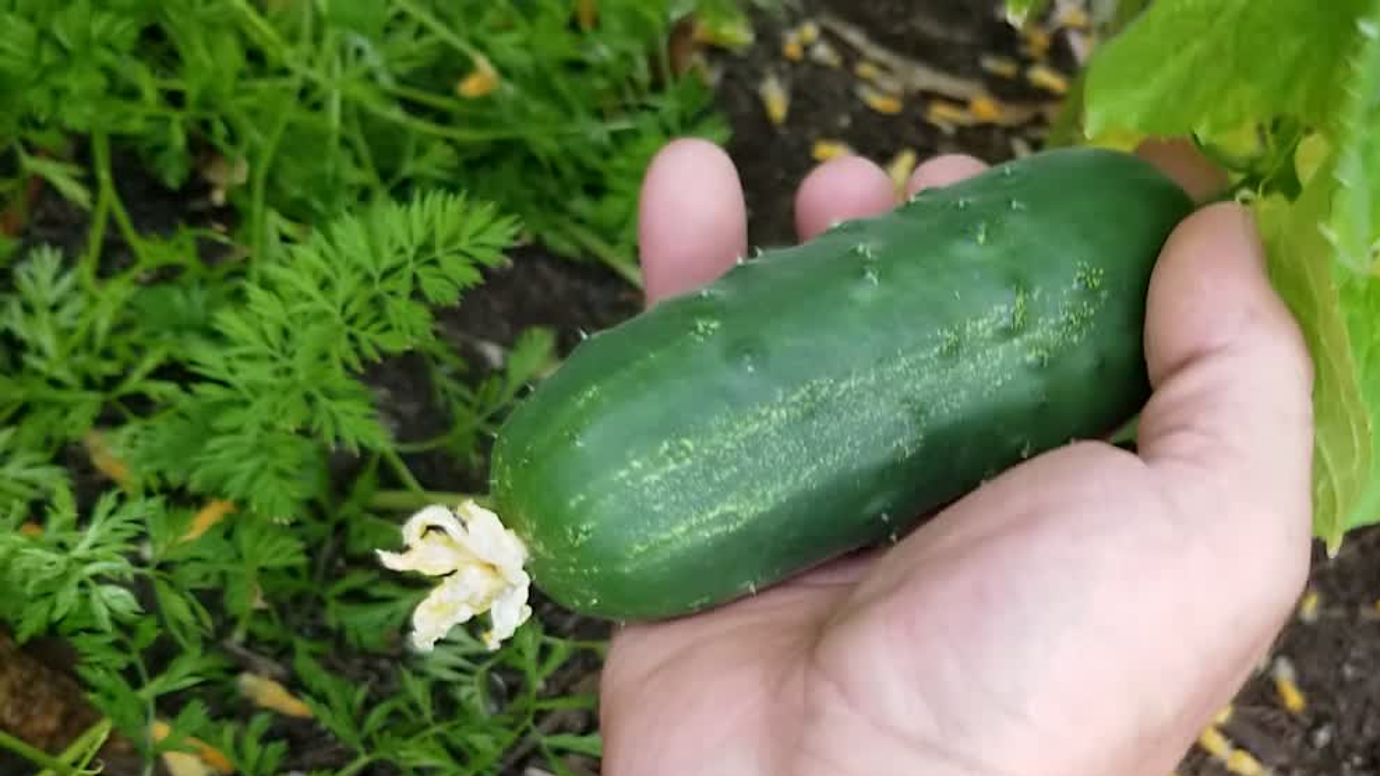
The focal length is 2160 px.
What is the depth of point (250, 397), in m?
0.464
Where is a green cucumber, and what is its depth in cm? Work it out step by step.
Position in the image: (835, 388)
Edges: (523, 539), (1188, 211)
Apparent size = √((1188 - 523)² + (539 - 211)²) = 741 px
True size ≈ 13.0 cm
Depth = focal length · true size / apparent size = 2160 · 13.0 / 741 = 37.9 cm
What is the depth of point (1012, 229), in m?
0.393
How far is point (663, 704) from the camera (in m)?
0.400
